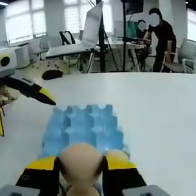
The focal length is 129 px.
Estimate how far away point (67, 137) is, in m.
0.212
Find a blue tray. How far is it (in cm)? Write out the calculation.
Location: (81, 123)
Opposite edges: (44, 131), (120, 127)
Size in the image = √((120 - 44)² + (131 - 127)²) = 76 px
Actual size ≈ 14.7 cm
Depth = focal length × actual size / size in the image = 129 × 14.7 / 76 = 25.0 cm
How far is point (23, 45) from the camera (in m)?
3.441
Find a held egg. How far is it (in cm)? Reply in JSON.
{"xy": [80, 168], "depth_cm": 8.9}
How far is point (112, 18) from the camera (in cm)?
340.4
